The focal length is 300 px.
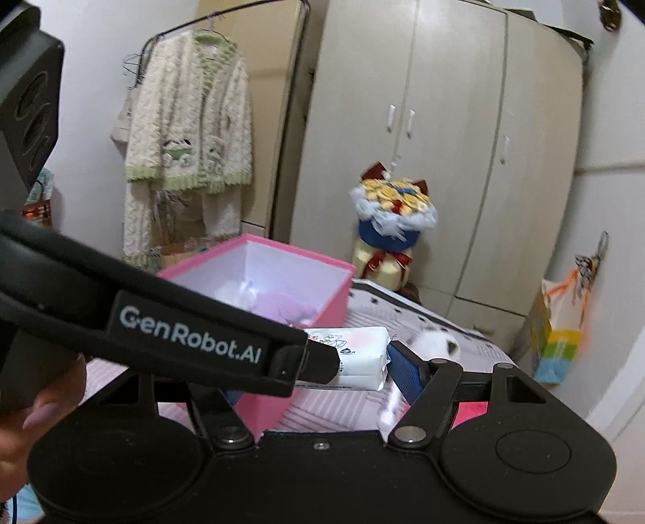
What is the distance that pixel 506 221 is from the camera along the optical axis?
3.092ft

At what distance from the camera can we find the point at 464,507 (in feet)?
0.112

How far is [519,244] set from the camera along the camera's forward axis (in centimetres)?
95.1

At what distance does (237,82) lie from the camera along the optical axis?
1020 millimetres

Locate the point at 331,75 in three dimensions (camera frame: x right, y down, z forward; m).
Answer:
(0.041, -0.778, 0.952)

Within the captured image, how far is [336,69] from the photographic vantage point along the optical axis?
936 millimetres

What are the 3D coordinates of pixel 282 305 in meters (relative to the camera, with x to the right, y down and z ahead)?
(-0.061, 0.041, 0.478)

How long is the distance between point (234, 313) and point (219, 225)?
4.521 feet

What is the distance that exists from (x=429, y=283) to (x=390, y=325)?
0.656 metres

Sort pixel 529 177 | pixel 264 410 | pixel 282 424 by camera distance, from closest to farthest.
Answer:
pixel 264 410, pixel 282 424, pixel 529 177

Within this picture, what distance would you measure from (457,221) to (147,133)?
1.139 meters

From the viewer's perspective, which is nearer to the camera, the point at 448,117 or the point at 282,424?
the point at 282,424

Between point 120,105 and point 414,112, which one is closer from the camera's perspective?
point 414,112

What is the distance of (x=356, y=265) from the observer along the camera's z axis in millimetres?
995

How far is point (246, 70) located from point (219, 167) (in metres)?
0.519

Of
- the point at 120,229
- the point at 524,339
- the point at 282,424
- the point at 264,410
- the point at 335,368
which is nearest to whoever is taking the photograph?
the point at 335,368

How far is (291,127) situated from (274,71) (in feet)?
0.954

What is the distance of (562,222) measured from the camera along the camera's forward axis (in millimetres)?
861

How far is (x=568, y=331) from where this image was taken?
0.568 m

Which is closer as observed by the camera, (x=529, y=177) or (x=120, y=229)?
(x=529, y=177)

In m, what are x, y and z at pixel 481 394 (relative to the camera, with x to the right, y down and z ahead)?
(0.053, 0.038, 0.084)

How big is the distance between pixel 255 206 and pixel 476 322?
111.7 cm

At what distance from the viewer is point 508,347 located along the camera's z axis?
110.3 centimetres
